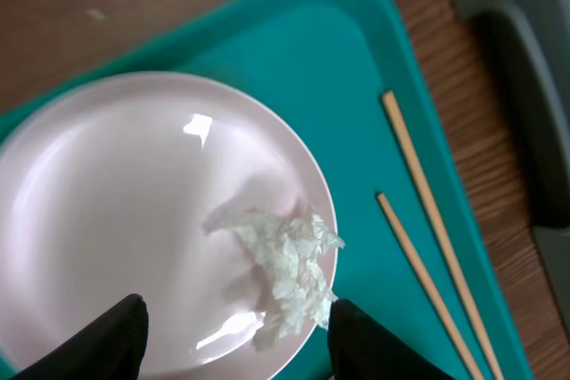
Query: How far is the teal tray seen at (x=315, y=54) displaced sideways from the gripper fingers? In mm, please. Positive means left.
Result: -44
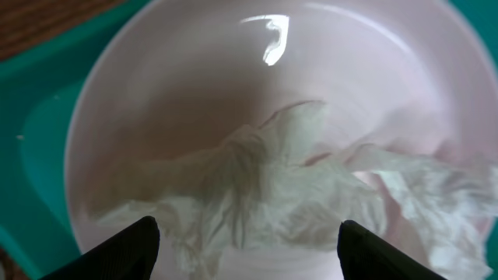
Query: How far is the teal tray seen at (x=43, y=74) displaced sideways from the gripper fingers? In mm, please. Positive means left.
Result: +83
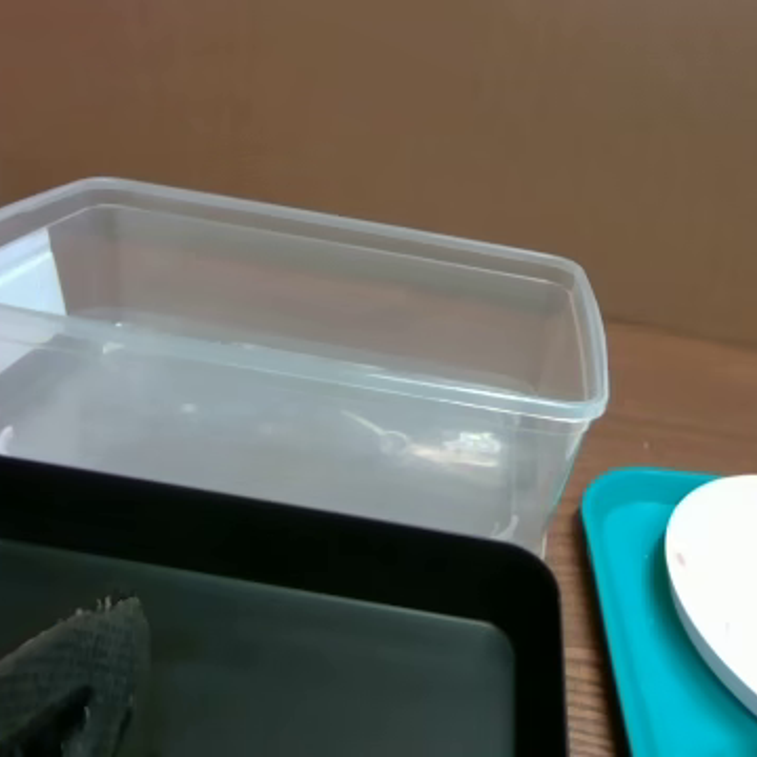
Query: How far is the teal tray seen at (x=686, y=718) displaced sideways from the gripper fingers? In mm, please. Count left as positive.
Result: -87
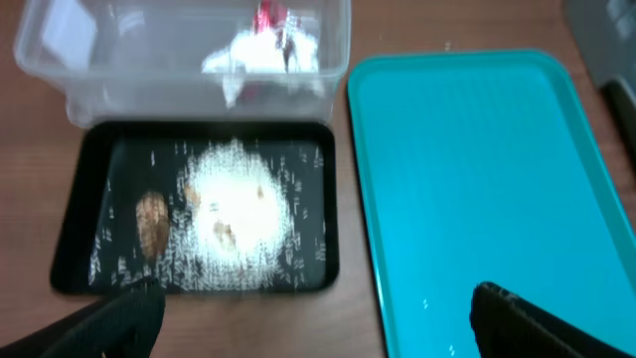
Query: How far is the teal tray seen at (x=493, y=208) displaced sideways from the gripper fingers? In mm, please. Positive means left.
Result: -206
